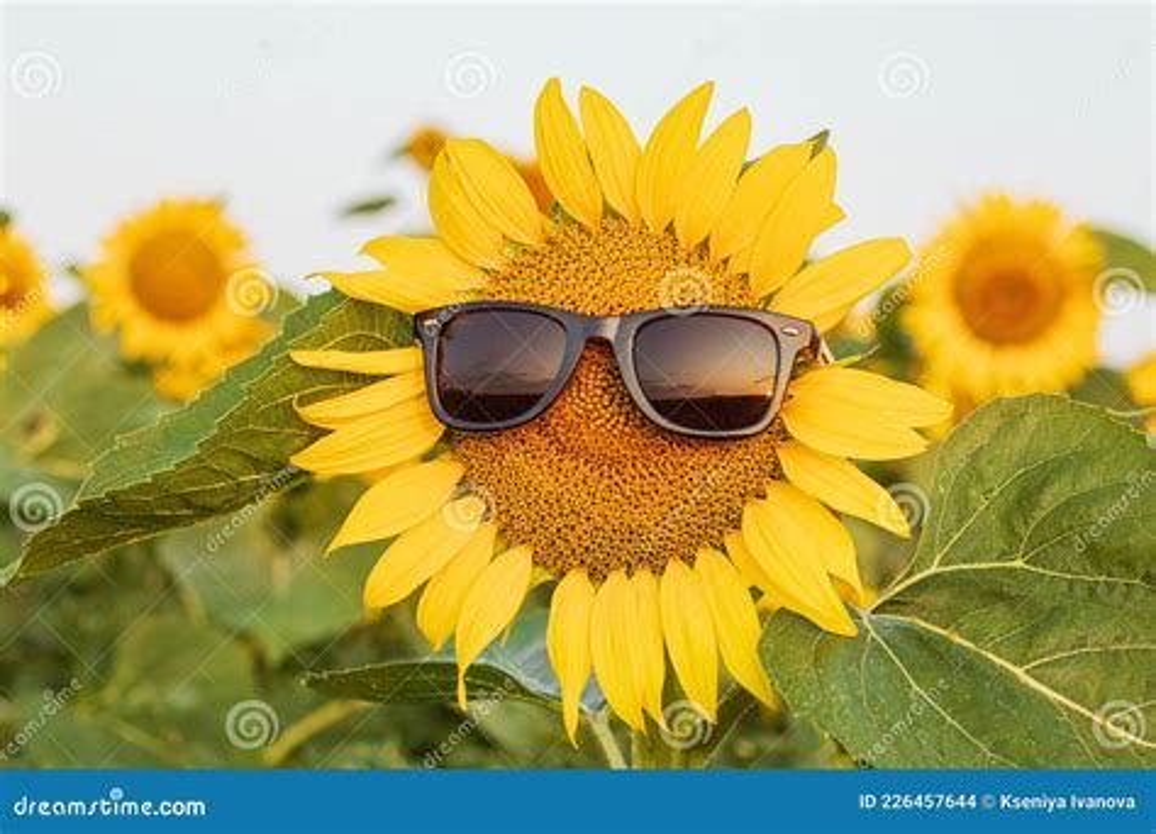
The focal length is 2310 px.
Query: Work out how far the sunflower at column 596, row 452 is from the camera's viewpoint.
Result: 82.7 centimetres.
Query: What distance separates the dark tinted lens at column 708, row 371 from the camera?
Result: Around 81.8 centimetres.
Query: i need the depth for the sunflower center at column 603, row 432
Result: Roughly 82.8 centimetres from the viewpoint.
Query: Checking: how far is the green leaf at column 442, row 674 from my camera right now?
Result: The camera is 86.4 centimetres from the green leaf at column 442, row 674.
